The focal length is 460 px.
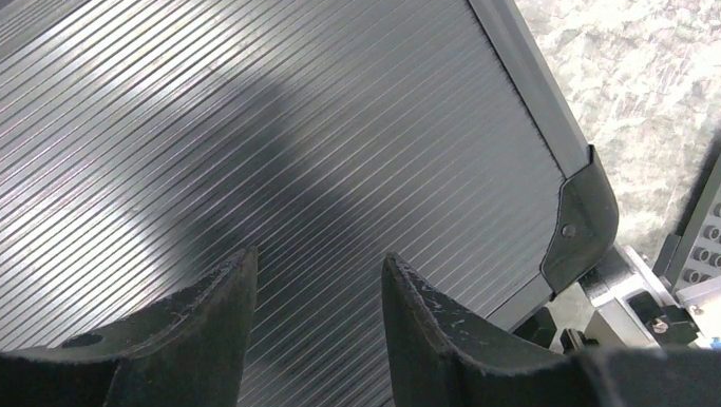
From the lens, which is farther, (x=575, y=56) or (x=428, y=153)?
(x=575, y=56)

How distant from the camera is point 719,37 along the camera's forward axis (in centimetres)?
31.4

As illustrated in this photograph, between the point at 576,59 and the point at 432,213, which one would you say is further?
the point at 576,59

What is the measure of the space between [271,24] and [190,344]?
0.102 metres

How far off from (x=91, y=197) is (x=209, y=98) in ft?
0.152

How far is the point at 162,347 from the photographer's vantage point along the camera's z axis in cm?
7.0

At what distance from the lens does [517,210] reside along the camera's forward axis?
17.4cm

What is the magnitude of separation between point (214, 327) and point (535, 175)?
0.129 meters

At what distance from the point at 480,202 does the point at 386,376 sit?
7.4 centimetres

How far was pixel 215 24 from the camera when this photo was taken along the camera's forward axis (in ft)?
0.450

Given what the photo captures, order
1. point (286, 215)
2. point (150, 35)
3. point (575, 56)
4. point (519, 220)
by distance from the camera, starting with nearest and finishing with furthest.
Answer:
point (150, 35)
point (286, 215)
point (519, 220)
point (575, 56)

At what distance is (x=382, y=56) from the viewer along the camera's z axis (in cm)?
15.1

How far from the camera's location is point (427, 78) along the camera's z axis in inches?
6.11

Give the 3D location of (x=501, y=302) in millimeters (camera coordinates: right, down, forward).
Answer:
(55, 39, 180)

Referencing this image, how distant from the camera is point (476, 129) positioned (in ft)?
0.536

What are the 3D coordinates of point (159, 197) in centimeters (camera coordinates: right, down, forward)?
(-6.3, -0.2, 13.9)

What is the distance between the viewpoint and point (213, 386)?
0.097m

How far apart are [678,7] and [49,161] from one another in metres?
0.359

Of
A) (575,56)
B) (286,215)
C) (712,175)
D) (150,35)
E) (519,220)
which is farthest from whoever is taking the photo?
(712,175)

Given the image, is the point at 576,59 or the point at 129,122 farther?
the point at 576,59

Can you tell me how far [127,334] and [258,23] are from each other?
10.2cm

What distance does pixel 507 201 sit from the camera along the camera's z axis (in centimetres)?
17.2

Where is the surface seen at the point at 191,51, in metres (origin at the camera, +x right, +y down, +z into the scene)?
(-0.051, -0.046, 0.136)
